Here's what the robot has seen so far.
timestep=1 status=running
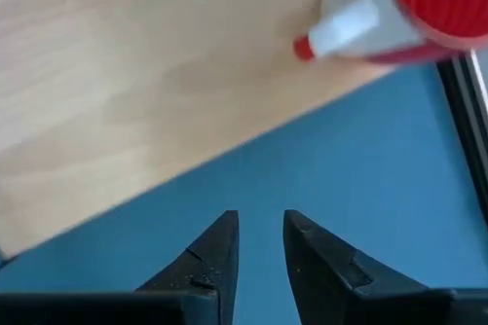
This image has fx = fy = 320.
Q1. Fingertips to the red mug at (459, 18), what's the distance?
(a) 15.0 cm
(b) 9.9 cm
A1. a

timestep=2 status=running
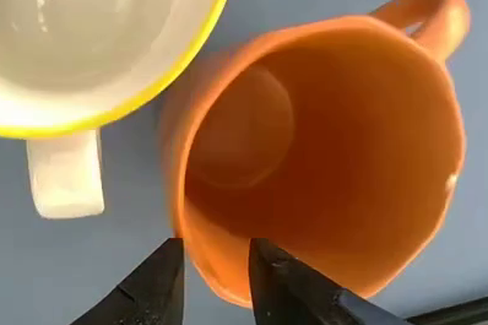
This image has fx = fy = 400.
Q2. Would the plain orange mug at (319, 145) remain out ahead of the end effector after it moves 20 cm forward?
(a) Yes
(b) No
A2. b

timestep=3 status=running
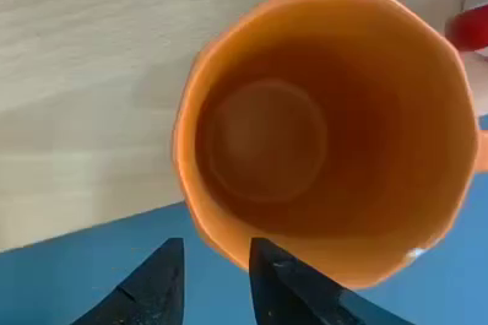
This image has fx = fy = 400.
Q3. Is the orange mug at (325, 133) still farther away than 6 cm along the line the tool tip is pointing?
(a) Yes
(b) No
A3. a

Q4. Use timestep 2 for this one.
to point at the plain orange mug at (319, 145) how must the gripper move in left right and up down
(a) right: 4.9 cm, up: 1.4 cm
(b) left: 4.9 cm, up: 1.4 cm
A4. a

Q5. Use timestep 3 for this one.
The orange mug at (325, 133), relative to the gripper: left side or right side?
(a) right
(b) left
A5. a

